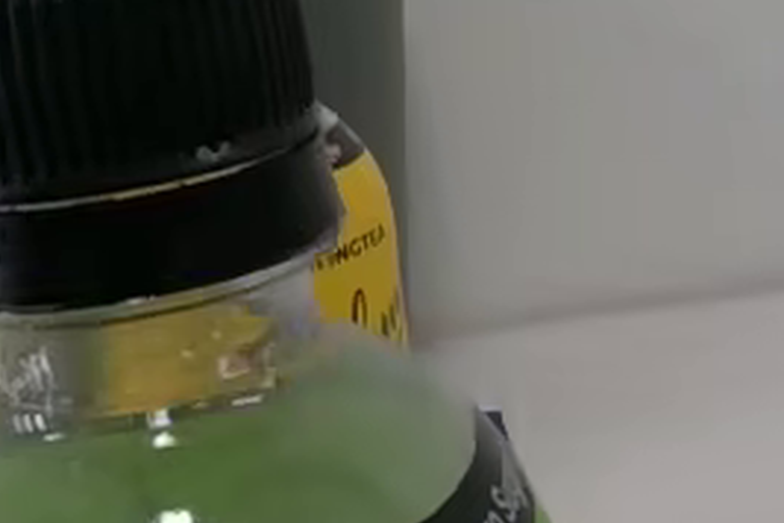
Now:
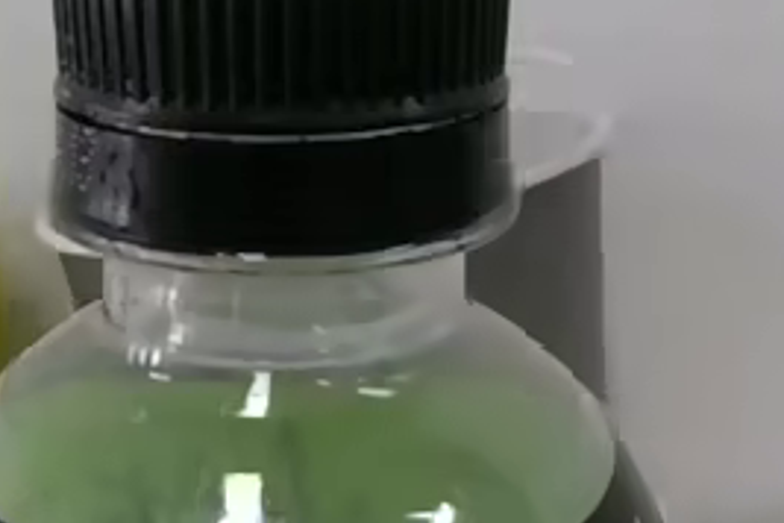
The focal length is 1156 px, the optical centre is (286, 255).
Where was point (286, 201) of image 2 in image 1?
moved
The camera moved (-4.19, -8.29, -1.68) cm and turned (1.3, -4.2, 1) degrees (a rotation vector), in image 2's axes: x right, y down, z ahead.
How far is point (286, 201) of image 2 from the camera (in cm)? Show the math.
Same point in image 1: it moved, so can't triangulate
Estimated depth: about 8.6 cm
